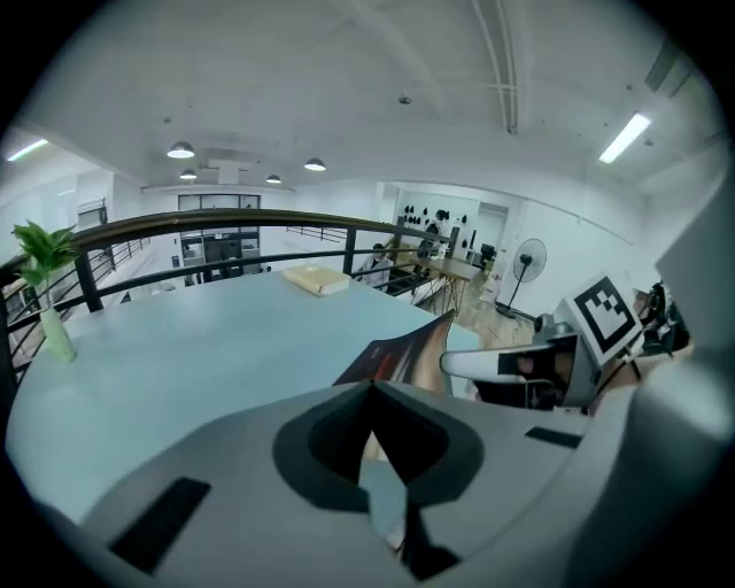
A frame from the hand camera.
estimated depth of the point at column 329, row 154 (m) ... 4.40
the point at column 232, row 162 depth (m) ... 3.69
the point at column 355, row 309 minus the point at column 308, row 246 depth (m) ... -5.97
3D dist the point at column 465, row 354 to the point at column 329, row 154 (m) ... 6.24
